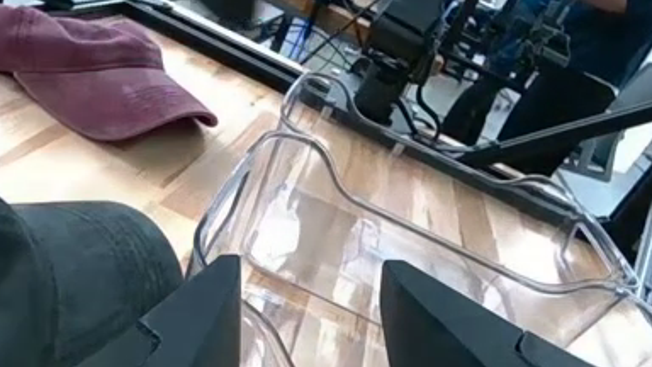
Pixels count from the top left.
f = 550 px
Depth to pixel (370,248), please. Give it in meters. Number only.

0.482

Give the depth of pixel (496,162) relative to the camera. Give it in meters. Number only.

0.844

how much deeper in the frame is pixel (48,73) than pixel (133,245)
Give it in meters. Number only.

0.173

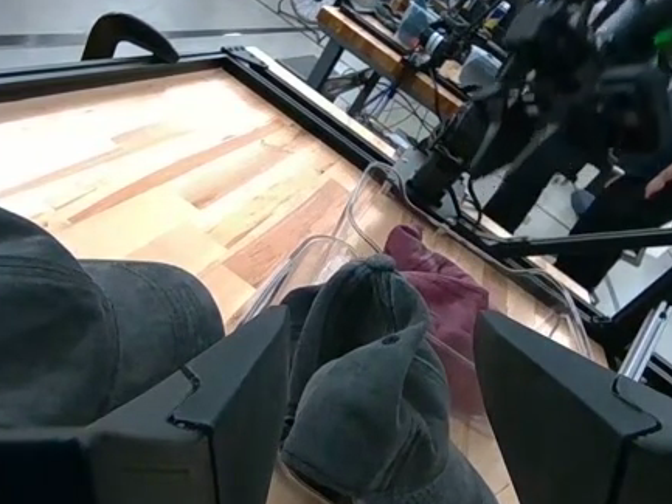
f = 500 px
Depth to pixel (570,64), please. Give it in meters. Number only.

0.408

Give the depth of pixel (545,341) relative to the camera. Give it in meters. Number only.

0.087

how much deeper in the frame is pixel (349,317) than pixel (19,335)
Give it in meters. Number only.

0.058

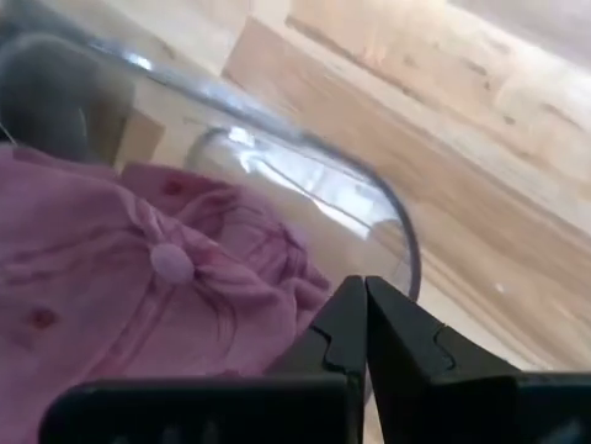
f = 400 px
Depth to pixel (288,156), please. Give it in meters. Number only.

0.221

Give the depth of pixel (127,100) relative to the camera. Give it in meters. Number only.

0.264

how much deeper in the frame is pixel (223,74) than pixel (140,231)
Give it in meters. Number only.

0.042

